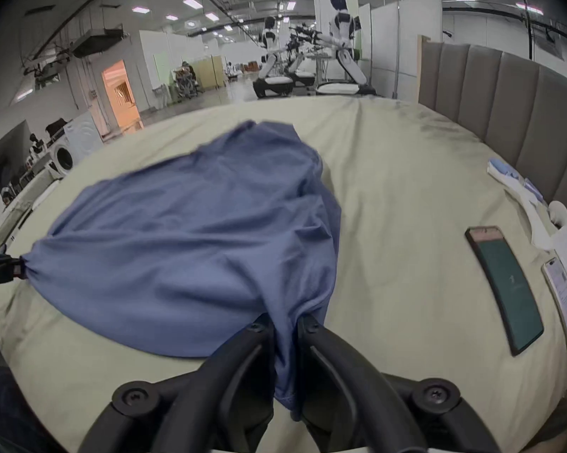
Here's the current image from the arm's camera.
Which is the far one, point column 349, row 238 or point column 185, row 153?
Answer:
point column 185, row 153
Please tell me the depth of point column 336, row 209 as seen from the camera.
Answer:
7.9 inches
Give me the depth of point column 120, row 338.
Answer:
4.6 inches
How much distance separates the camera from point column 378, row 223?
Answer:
8.3 inches
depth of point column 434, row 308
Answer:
5.3 inches
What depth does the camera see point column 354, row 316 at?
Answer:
5.7 inches
